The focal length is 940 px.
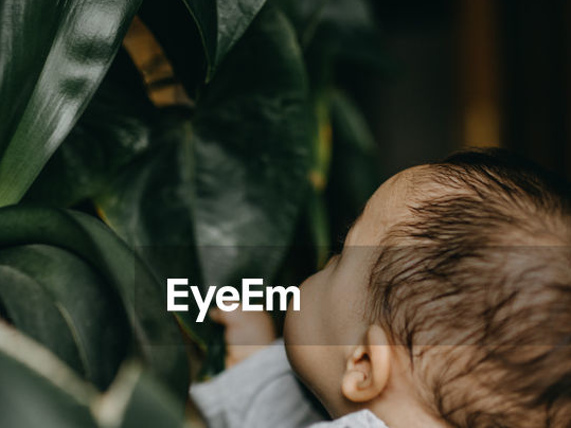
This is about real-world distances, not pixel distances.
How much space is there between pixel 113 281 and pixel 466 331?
7.4 inches

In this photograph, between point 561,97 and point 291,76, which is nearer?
point 291,76

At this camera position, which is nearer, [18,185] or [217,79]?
[18,185]

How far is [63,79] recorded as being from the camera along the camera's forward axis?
533 millimetres

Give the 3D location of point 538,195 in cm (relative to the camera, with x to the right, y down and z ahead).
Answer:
(14, -1, 53)

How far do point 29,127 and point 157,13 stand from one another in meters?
0.21

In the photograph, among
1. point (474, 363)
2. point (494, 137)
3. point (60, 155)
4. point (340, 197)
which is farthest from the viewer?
point (494, 137)

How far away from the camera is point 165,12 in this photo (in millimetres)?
703

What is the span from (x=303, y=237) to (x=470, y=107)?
2.43 meters

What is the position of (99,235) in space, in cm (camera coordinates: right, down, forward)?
(-9, 1, 49)

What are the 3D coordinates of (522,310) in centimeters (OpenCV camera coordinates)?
(13, 5, 49)

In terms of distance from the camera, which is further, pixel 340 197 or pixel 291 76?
pixel 340 197

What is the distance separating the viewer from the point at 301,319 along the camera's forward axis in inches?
23.5

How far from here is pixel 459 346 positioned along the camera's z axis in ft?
1.66

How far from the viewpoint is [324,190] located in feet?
2.99

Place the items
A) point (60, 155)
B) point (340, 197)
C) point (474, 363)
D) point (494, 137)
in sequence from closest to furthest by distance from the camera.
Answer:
point (474, 363)
point (60, 155)
point (340, 197)
point (494, 137)

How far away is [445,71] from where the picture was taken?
725 cm

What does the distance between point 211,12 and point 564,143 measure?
3.02 meters

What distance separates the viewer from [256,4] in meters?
0.59

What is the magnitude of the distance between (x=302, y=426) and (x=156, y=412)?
13.6 inches

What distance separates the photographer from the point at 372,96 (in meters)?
7.04

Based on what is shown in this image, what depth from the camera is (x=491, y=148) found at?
60 cm

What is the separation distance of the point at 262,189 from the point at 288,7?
204mm
